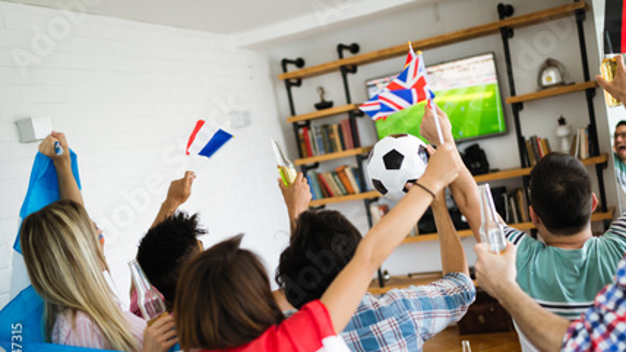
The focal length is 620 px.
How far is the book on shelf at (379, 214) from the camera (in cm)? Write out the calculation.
Opposite edges: (372, 203), (372, 225)
Physical size ≈ 20.0 cm
Size in the image = 225 - 203 = 22 px
Depth = focal length × physical size / size in the image = 620 × 20.0 / 22 = 563.6 cm
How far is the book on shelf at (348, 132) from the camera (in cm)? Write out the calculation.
Opposite edges: (344, 119), (349, 149)
Physical size ≈ 27.6 cm
Size in the image = √((349 - 344)² + (149 - 119)²) = 30 px
Depth = focal length × physical size / size in the image = 620 × 27.6 / 30 = 570.4 cm
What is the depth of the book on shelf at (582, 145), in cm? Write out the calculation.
Opposite edges: (581, 128), (580, 159)
Physical size ≈ 24.1 cm
Size in the image = √((581 - 580)² + (159 - 128)²) = 31 px
Depth = focal length × physical size / size in the image = 620 × 24.1 / 31 = 482.0 cm
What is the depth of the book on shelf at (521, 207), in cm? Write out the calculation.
Opposite edges: (519, 188), (523, 222)
Physical size ≈ 27.6 cm
Size in the image = √((523 - 519)² + (222 - 188)²) = 34 px
Depth = focal length × physical size / size in the image = 620 × 27.6 / 34 = 503.3 cm
